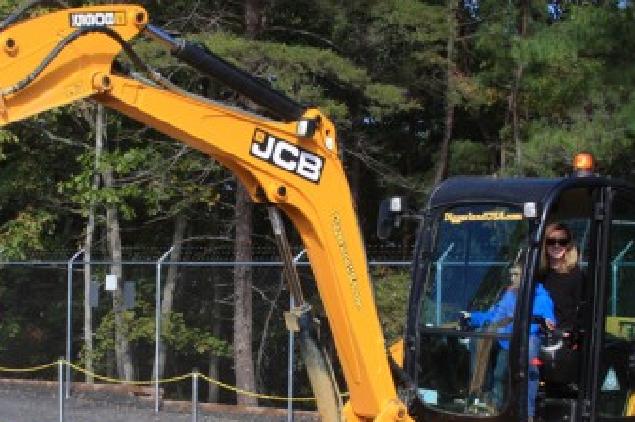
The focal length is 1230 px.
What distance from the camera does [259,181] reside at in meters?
7.70

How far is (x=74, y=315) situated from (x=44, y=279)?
1084 mm

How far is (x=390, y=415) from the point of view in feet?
25.7

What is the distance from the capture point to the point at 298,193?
25.5ft

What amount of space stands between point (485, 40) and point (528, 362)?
15.5 m

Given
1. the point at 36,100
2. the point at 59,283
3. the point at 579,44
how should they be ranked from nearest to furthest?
the point at 36,100, the point at 579,44, the point at 59,283

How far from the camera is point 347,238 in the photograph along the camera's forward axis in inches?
312

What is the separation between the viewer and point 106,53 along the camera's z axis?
23.8 feet

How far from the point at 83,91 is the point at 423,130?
19.8 metres

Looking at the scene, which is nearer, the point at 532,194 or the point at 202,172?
the point at 532,194

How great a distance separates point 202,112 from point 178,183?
16156 mm

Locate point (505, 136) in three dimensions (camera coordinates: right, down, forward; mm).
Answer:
(3441, -1355, 22914)

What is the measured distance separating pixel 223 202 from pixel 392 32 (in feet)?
17.1

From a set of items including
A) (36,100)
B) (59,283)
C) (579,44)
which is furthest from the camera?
(59,283)

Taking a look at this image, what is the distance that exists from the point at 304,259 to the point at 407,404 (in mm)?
11185

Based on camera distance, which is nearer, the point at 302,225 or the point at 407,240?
the point at 302,225

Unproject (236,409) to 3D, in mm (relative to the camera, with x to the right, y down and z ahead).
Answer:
(-1247, 3063, 18813)

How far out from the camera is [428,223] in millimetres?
8262

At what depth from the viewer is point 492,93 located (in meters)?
23.1

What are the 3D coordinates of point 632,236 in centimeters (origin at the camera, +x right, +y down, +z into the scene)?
(212, 18, 846)

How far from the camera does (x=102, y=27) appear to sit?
23.8 feet

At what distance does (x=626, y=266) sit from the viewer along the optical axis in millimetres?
8432

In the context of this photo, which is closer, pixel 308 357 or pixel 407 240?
pixel 308 357
